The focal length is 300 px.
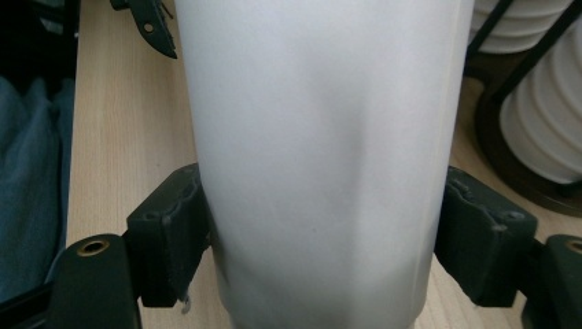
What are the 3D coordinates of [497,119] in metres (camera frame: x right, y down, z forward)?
(0.128, -0.027, 0.183)

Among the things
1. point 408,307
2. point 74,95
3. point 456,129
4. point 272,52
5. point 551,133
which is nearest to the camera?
point 272,52

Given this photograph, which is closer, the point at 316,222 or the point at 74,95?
the point at 316,222

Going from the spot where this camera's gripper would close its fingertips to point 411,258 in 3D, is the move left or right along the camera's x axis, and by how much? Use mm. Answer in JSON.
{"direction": "right", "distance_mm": 20}

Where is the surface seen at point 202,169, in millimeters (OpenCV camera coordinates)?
(-22, 1, 75)

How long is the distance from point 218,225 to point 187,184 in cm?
1.4

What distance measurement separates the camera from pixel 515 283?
67mm

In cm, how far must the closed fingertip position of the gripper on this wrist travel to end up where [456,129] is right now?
13.4

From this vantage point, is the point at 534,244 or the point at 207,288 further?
the point at 207,288

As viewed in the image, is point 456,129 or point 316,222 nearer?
point 316,222

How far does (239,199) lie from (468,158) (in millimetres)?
173

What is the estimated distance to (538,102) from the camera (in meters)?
0.151

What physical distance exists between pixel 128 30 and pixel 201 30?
0.252 m

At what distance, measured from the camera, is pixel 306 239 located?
0.211 ft

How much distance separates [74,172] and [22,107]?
72 millimetres

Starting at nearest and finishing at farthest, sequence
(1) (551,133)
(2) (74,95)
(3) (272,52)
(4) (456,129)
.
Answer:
(3) (272,52)
(1) (551,133)
(4) (456,129)
(2) (74,95)

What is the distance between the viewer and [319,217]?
0.203 feet

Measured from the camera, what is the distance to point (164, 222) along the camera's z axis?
0.064 metres

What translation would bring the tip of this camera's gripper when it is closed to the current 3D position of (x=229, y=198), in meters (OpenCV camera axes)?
(-0.023, 0.001, -0.044)

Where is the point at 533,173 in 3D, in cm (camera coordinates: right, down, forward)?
(13.8, 0.5, 16.8)

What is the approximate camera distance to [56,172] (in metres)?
0.215

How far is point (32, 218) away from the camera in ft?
0.616

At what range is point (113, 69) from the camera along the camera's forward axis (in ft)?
0.795

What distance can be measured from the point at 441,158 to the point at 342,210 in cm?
2.6

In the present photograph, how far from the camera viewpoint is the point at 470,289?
72mm

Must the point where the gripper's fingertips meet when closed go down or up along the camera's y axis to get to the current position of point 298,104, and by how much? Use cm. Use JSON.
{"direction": "up", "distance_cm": 1.7}
